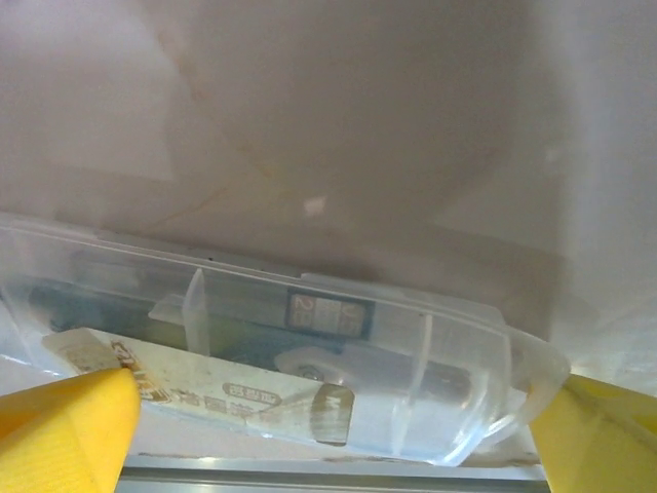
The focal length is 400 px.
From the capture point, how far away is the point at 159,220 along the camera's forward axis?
9.0 cm

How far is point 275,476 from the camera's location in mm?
138

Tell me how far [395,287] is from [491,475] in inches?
2.83

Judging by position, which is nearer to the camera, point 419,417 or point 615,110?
point 615,110

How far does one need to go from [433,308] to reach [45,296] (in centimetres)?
8.8

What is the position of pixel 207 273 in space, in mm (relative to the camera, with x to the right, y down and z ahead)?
(-25, 6, 85)

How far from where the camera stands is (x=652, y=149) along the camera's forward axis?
0.062 meters

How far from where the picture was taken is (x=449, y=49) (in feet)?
0.201

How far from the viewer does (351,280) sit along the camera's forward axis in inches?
3.38

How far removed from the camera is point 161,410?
102 millimetres

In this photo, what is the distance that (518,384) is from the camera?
8.4cm

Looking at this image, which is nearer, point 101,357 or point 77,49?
point 77,49

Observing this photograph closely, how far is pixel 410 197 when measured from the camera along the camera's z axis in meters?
0.075

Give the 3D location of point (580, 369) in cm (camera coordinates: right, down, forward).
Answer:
(5.5, 2.7, 8.7)

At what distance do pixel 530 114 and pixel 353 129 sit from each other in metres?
0.029

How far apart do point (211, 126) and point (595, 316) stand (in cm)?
8.4
